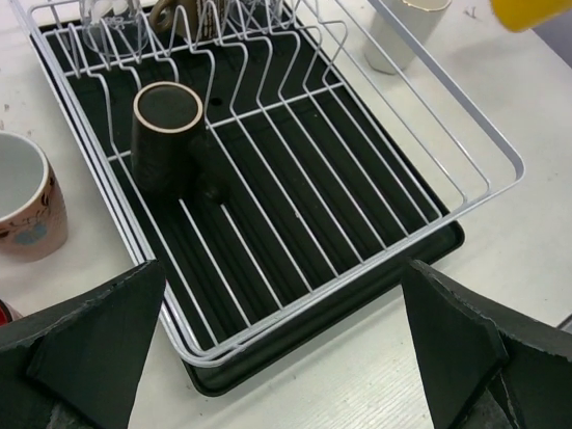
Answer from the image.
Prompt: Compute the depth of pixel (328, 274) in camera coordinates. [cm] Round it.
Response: Around 36 centimeters

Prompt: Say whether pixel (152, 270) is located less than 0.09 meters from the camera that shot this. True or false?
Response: False

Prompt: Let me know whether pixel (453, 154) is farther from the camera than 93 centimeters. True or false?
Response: False

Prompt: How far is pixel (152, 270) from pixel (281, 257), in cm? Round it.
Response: Around 23 centimeters

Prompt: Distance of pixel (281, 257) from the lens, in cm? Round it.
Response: Around 36 centimeters

